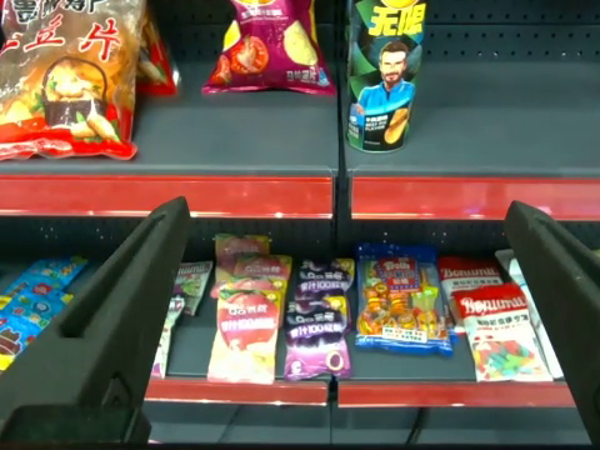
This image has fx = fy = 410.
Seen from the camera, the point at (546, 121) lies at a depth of 46.1 cm.
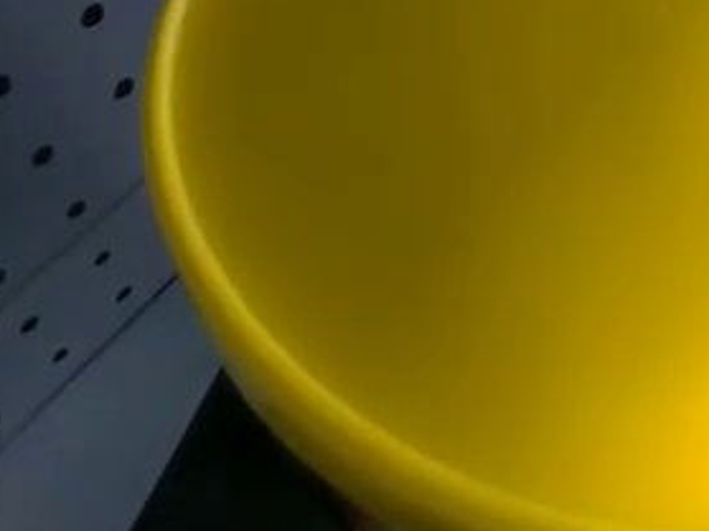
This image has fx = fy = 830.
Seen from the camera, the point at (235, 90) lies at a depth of 6.3 cm.
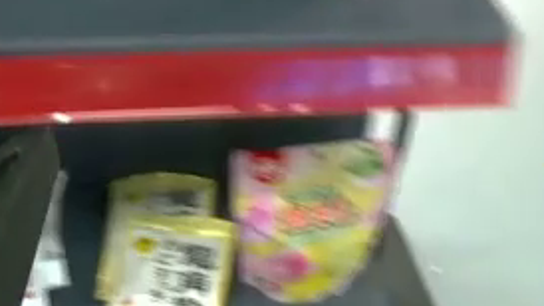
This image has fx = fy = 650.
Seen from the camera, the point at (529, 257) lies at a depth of 158.9 cm.
